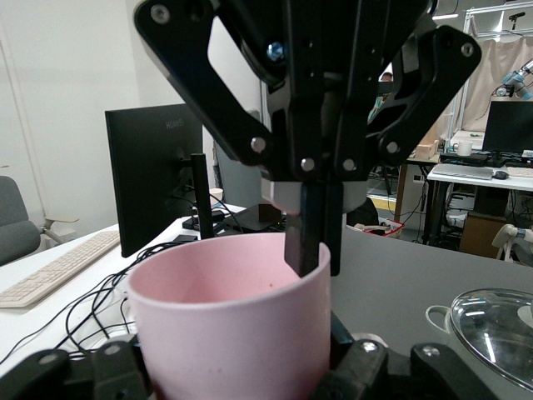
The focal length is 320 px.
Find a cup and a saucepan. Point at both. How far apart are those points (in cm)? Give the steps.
Cup: at (234, 328), depth ≈ 8.8 cm
Saucepan: at (487, 328), depth ≈ 48.0 cm
Offset across the image ≈ 37.1 cm
Depth offset = 48.0 − 8.8 = 39.2 cm
Distance = √(offset across the image² + depth offset²) = √(37.1² + 39.2²) = 54.0 cm
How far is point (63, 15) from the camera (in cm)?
200.2
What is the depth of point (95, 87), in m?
2.22
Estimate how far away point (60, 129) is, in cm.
208.4
